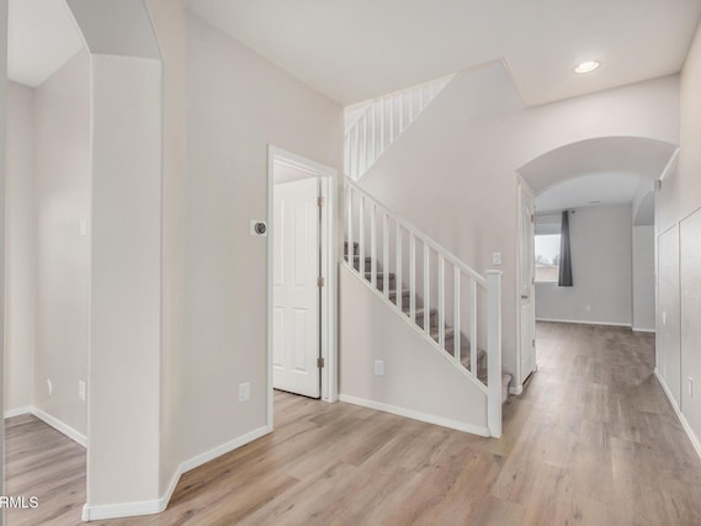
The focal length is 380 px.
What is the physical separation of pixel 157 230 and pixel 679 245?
3.79m

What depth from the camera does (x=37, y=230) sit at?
3128 mm

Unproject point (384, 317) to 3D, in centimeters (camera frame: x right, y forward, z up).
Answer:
(30, 326, -47)

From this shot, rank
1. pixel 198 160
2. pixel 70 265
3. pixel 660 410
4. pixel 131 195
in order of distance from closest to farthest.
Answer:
pixel 131 195, pixel 198 160, pixel 70 265, pixel 660 410

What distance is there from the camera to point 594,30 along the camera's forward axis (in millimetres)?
2421

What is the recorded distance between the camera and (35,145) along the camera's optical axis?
318 cm

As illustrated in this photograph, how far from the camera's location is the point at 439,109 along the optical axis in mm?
4023

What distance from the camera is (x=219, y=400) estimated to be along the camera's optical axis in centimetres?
244

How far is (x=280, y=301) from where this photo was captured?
3734mm

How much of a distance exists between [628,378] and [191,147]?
4935 millimetres

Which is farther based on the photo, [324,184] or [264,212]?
[324,184]

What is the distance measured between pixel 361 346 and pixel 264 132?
197 centimetres

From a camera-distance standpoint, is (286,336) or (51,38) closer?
(51,38)

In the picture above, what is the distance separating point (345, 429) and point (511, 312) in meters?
1.91

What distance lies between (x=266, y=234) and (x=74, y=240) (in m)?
1.39

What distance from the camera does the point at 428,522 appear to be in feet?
5.93

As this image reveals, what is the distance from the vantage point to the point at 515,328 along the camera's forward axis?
3591mm

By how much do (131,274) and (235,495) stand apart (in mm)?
1286

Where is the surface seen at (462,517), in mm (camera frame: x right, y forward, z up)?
(545, 1846, -1243)

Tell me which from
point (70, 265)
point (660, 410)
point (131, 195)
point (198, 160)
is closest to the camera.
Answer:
point (131, 195)

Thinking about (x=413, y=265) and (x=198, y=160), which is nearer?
(x=198, y=160)

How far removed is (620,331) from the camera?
7.43 m

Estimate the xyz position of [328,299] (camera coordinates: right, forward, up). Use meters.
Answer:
(-0.21, 3.44, -0.34)
